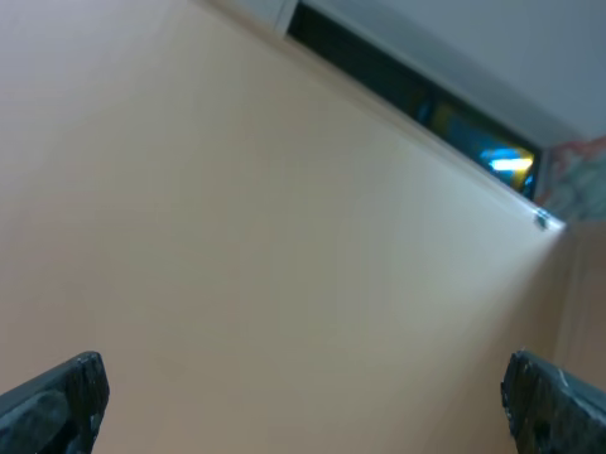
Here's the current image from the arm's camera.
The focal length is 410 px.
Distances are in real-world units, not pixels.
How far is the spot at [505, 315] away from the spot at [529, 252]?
17.1 cm
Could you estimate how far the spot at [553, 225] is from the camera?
102.1 cm
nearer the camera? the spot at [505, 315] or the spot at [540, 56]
The spot at [505, 315]
